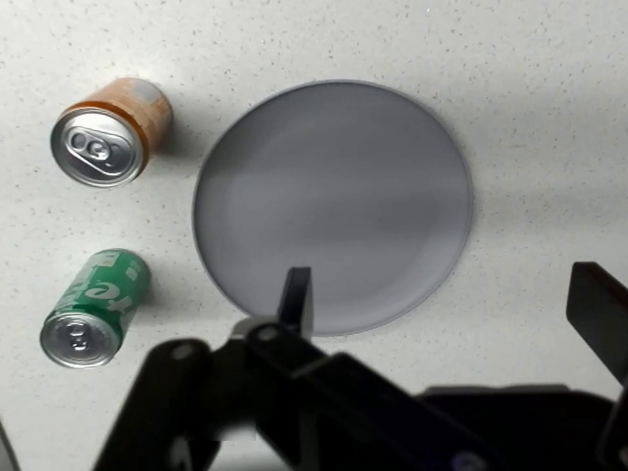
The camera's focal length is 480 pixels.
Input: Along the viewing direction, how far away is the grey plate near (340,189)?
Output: ~0.448 m.
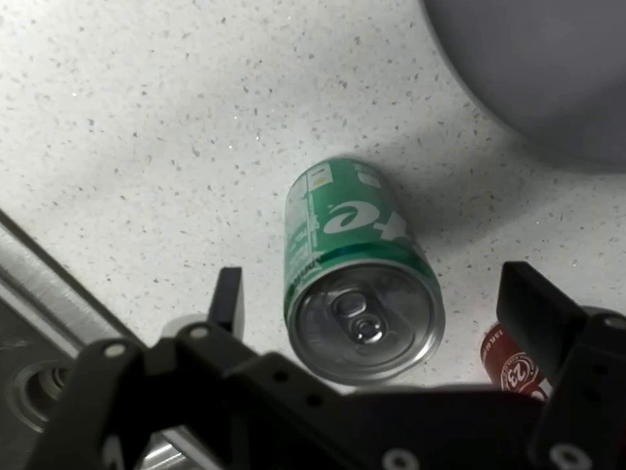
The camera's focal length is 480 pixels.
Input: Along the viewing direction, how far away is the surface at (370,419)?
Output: ~0.079 m.
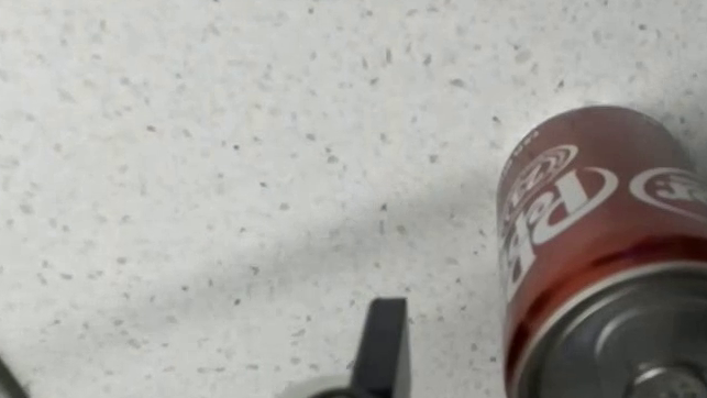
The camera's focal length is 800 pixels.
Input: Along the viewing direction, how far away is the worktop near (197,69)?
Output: ~0.234 m.
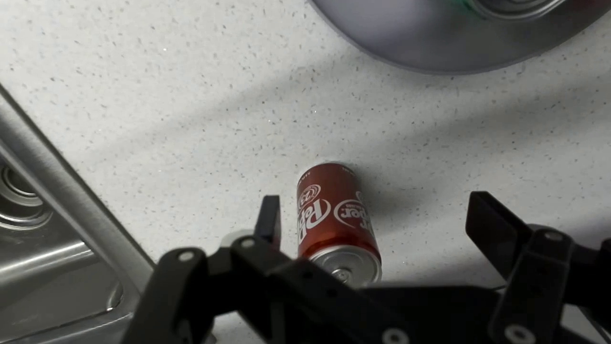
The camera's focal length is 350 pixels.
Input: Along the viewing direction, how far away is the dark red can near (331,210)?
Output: ~0.244 m.
